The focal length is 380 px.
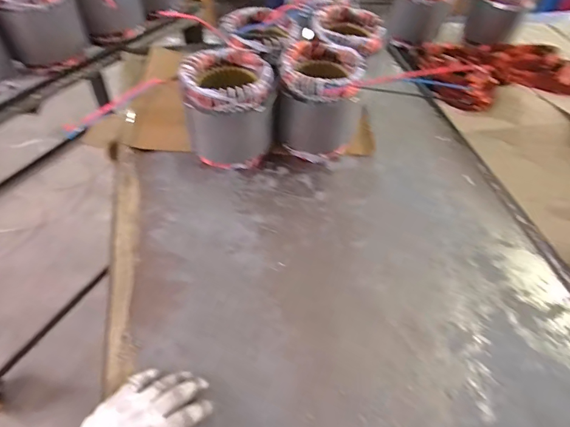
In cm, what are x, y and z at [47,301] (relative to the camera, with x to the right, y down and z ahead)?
(-93.5, 34.6, 150.9)

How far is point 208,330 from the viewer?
50.4 centimetres

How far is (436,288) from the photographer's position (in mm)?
572

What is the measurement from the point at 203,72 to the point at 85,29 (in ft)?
1.415

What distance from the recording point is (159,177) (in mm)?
668

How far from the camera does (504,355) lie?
0.502 meters

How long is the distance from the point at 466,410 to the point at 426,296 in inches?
6.11

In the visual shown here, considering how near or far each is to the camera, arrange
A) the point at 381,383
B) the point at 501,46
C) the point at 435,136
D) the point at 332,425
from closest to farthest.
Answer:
the point at 332,425
the point at 381,383
the point at 435,136
the point at 501,46

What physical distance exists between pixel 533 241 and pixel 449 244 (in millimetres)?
148

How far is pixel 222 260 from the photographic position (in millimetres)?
571

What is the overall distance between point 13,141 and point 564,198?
2210 millimetres

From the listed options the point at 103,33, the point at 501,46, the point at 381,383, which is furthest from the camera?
the point at 501,46

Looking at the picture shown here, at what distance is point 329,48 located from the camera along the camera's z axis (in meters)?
0.686

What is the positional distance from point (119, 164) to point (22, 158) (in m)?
1.639

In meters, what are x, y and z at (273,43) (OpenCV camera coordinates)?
(-0.021, -0.300, 0.678)

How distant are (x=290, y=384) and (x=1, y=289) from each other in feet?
5.019

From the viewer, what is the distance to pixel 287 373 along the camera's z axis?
1.568 feet

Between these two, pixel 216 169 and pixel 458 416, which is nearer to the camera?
pixel 458 416

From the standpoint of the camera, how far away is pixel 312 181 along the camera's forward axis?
0.695 meters

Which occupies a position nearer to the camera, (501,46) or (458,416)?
(458,416)

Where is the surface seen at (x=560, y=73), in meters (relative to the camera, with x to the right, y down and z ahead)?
(0.699, -0.357, 0.972)

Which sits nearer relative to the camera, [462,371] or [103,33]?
[462,371]

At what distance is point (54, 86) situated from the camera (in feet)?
2.675
